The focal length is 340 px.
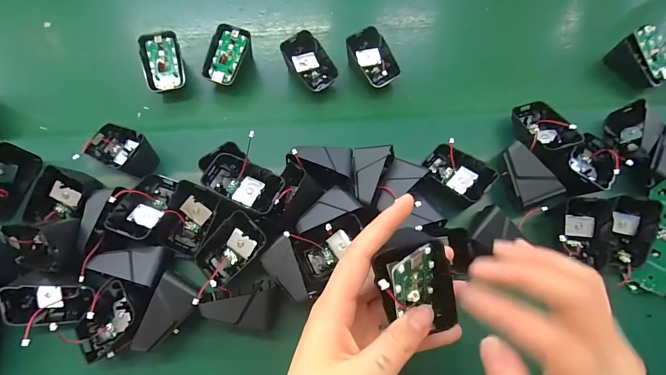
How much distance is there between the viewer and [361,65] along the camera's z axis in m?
0.404

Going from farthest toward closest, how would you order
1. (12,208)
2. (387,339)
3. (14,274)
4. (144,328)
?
(12,208) → (14,274) → (144,328) → (387,339)

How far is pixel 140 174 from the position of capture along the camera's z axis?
13.83 inches

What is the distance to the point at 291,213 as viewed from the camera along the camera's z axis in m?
0.317

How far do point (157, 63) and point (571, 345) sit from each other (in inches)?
17.92

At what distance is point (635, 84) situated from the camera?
426 millimetres

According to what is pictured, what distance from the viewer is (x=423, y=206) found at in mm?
320

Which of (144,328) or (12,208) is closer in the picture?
(144,328)

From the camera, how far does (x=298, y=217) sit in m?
0.319

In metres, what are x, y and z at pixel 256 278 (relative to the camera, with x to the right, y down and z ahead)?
(-0.076, 0.091, 0.334)

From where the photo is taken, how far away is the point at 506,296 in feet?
0.579

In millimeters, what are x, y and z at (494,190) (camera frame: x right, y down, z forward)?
(180, 4, 374)

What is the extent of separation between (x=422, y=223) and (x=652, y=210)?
0.226m

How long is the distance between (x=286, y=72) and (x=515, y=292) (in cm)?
35.9

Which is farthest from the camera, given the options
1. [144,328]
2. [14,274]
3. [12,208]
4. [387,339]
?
[12,208]

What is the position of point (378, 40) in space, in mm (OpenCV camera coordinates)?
(55, -177, 405)

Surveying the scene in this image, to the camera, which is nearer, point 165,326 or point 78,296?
point 165,326

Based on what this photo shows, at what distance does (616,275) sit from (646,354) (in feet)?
0.251

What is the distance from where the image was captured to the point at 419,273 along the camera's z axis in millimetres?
201

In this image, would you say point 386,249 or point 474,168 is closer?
point 386,249

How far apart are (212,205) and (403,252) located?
207 millimetres

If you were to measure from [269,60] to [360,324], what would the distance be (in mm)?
347

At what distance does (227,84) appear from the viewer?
398 millimetres
